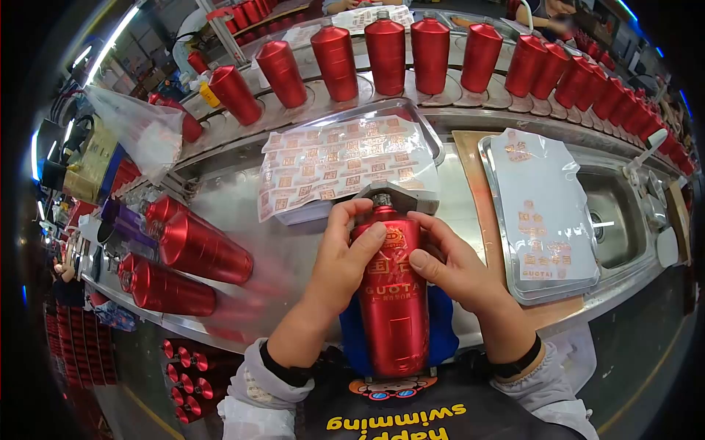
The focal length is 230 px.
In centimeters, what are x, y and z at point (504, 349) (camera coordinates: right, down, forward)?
(16.8, 14.1, 20.4)

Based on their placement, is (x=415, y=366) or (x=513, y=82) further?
(x=513, y=82)

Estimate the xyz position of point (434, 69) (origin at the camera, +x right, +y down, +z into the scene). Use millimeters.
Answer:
(160, -366, 395)

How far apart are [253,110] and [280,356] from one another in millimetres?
568

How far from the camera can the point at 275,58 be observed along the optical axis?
356 mm

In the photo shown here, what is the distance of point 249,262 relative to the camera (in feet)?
1.241

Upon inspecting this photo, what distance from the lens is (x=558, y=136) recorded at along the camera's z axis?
1.318 ft

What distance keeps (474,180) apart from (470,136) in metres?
0.124

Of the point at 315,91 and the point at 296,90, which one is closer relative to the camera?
the point at 296,90

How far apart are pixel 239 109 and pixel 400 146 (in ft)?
1.357

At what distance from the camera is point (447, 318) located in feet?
0.918

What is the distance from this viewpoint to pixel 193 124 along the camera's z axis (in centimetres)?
52.2

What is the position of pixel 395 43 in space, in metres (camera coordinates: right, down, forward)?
(0.064, -0.379, 0.334)

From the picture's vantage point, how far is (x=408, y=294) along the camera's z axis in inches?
8.78

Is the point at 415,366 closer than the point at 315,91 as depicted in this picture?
Yes

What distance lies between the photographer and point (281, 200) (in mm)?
353

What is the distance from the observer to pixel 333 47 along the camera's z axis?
33.8 centimetres

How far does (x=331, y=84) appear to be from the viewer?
1.431 ft

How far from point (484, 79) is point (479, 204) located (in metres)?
0.345

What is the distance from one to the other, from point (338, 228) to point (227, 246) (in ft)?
0.713

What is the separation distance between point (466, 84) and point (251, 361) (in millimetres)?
696

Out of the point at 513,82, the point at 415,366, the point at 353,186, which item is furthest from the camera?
the point at 513,82

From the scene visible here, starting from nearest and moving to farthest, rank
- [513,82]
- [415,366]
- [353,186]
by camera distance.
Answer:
[415,366] → [353,186] → [513,82]
